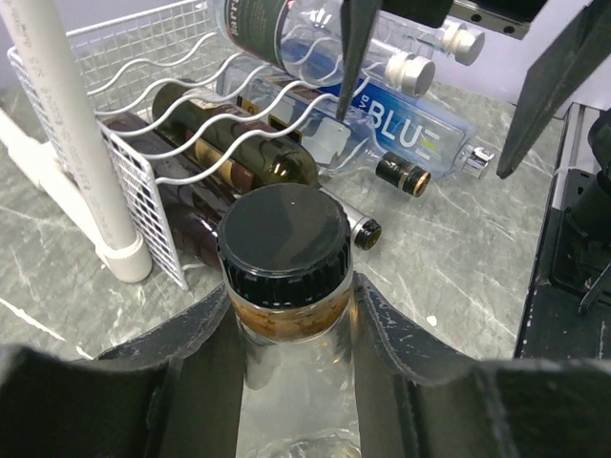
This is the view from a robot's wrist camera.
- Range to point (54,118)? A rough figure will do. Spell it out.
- Two hundred forty-eight millimetres
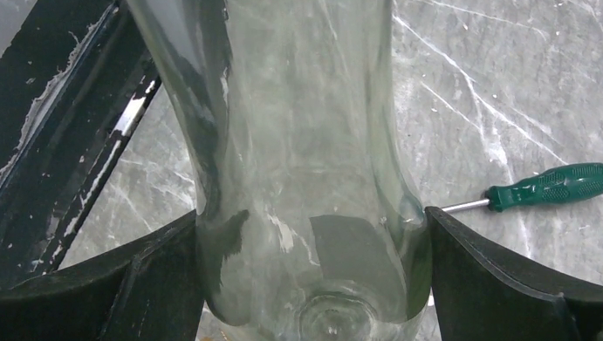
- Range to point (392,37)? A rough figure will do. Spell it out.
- Three hundred millimetres
